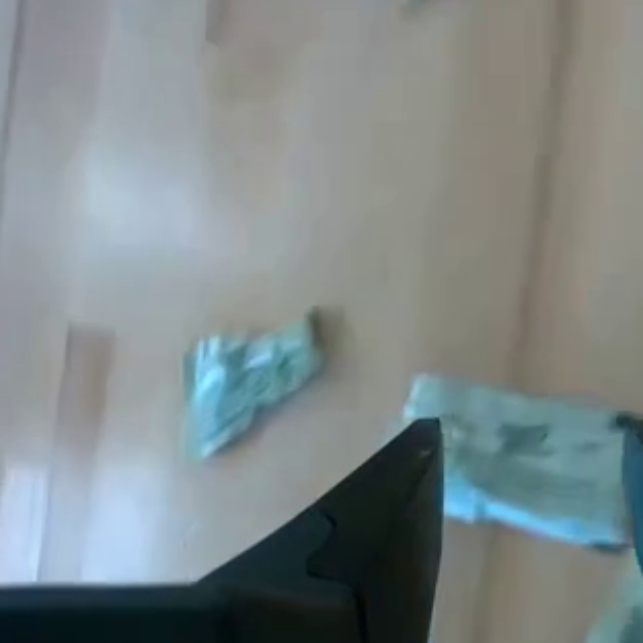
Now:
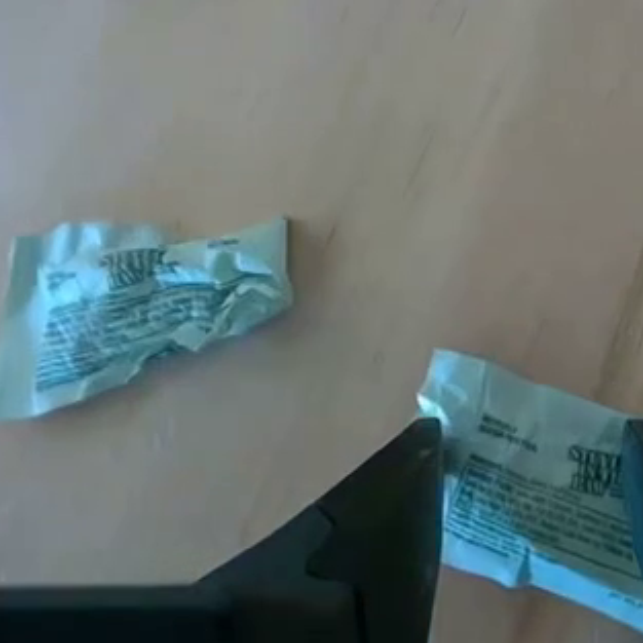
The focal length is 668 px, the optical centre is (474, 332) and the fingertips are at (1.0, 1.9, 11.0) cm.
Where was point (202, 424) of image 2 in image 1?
[290, 446]
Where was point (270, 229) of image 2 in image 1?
[300, 321]
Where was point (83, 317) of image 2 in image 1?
[216, 395]
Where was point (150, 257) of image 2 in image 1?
[241, 353]
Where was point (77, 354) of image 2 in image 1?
[217, 417]
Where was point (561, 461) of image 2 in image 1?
[496, 435]
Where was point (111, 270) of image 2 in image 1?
[224, 364]
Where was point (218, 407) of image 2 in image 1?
[297, 434]
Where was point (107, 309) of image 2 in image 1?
[226, 388]
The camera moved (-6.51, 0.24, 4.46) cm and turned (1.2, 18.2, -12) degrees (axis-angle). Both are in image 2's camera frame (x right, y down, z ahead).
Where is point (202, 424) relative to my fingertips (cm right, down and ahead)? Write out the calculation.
In image 1: (290, 446)
Lens distortion: small
With the camera's turn undone = (290, 446) rotated by (-1.2, -18.2, 12) degrees = (4, 408)
Parallax in x = 4 − 202 = -198 px
Pixels from centre = 4 − 474 = -470 px
Depth = (focal length × move right − pixels from centre × move ahead) ÷ parallax = (668 × (-6.51) − (-470) × 4.46) ÷ (-198) = (-4348.68 − (-2096.2)) ÷ (-198) = -2252.48 ÷ (-198) = 11.4 cm
Right of the camera = (x − centre x) × depth ÷ focal length = (202 − 474) × 11.4 ÷ 668 = -4.6 cm
Down from the camera = (y − centre y) × depth ÷ focal length = (424 − 332) × 11.4 ÷ 668 = 1.6 cm
From the fingertips = (right, down, depth) − fingertips = (-4.6, 1.6, 11.4) − (1.0, 1.9, 11.0) = (-5.6, -0.3, 0.4) cm
Between the fingers? no
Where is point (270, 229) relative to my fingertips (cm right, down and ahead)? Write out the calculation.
In image 1: (300, 321)
Lens distortion: small
With the camera's turn undone = (300, 321) rotated by (-1.2, -18.2, 12) degrees = (51, 269)
Parallax in x = 51 − 270 = -219 px
Pixels from centre = 51 − 474 = -423 px
Depth = (focal length × move right − pixels from centre × move ahead) ÷ parallax = (668 × (-6.51) − (-423) × 4.46) ÷ (-219) = (-4348.68 − (-1886.58)) ÷ (-219) = -2462.1 ÷ (-219) = 11.2 cm
Right of the camera = (x − centre x) × depth ÷ focal length = (270 − 474) × 11.2 ÷ 668 = -3.4 cm
Down from the camera = (y − centre y) × depth ÷ focal length = (229 − 332) × 11.2 ÷ 668 = -1.7 cm
From the fingertips = (right, down, depth) − fingertips = (-3.4, -1.7, 11.2) − (1.0, 1.9, 11.0) = (-4.4, -3.6, 0.2) cm
Between the fingers? no
